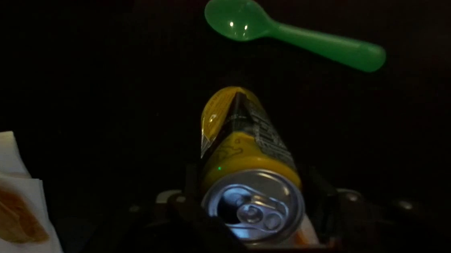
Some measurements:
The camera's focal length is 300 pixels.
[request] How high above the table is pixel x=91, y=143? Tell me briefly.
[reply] Its height is 0.0in.
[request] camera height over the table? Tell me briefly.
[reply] The camera is at 10.8in.
